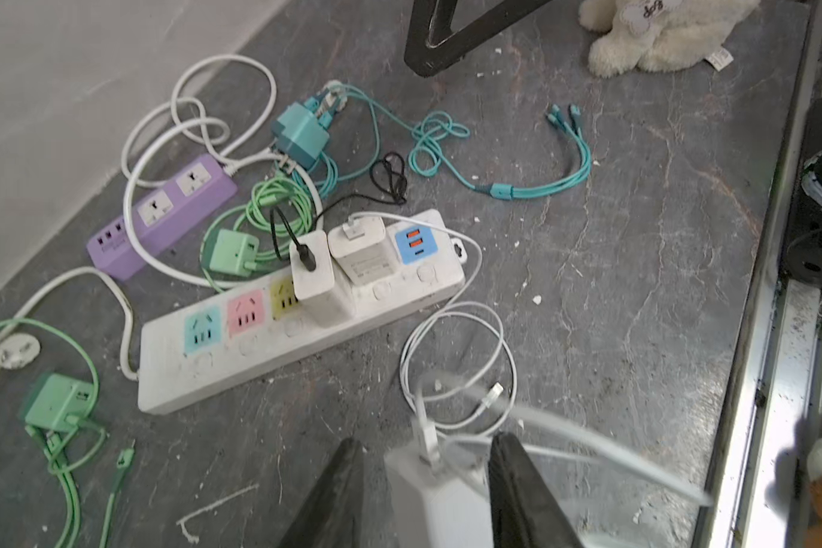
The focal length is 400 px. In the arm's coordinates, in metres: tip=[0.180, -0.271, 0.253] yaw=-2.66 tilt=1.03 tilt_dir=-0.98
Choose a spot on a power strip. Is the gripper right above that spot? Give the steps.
Power strip: at (249, 330)
Where the gripper would land: (484, 487)
Offset right in the picture: about -0.198 m
Offset up in the picture: about 0.115 m
Picture right, in the arm's axes = (cos(yaw), sin(yaw)) = (cos(-2.66), sin(-2.66)) = (-0.886, -0.463)
Picture up, in the arm's axes = (-sin(yaw), cos(yaw)) = (0.463, -0.886)
Move = offset right * picture right + offset up * picture up = -0.198 * (-0.886, -0.463) + 0.115 * (0.463, -0.886) = (0.229, -0.010) m
New position = tip + move = (0.180, -0.271) + (0.229, -0.010) = (0.409, -0.281) m
Length of the move = sqrt(0.229^2 + (-0.010)^2) = 0.229 m
Lined up (within 0.02 m)? 0.229 >= 0.02, so no
